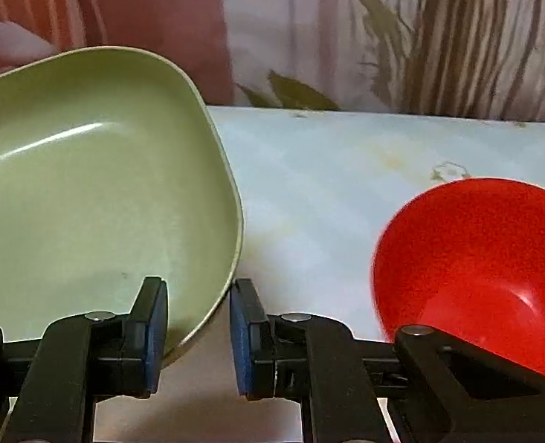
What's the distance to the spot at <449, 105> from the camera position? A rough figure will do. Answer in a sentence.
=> The distance between the camera and the spot at <449, 105> comes out to 17 in.
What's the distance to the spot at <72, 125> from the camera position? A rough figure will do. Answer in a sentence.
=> The distance between the camera and the spot at <72, 125> comes out to 8 in.
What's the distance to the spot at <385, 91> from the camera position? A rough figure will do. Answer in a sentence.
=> The distance between the camera and the spot at <385, 91> comes out to 17 in.
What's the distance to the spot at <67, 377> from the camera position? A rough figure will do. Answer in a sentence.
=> The distance between the camera and the spot at <67, 377> comes out to 3 in.
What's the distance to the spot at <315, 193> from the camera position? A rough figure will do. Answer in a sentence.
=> The distance between the camera and the spot at <315, 193> comes out to 13 in.
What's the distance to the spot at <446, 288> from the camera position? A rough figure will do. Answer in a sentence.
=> The distance between the camera and the spot at <446, 288> comes out to 10 in.
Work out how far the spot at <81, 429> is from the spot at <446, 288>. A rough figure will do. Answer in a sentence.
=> Between the spot at <81, 429> and the spot at <446, 288>, the distance is 9 in.
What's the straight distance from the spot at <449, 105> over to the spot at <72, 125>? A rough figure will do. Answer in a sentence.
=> Taking depth into account, the spot at <449, 105> and the spot at <72, 125> are 12 in apart.
